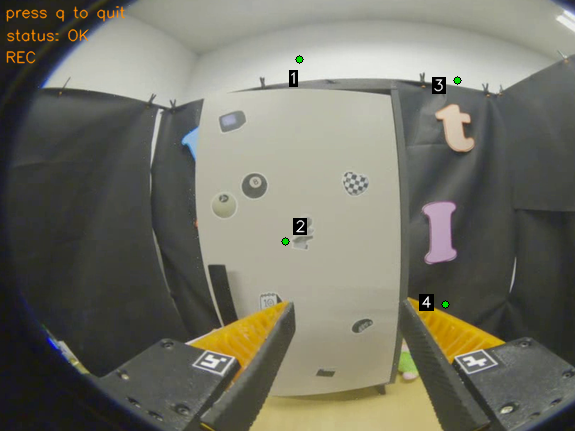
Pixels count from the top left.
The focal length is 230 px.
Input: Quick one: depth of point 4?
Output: 80cm
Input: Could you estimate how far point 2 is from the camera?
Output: 36cm
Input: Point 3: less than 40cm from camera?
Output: no
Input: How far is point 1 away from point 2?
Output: 120cm
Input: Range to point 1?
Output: 100cm
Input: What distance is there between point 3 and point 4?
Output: 129cm
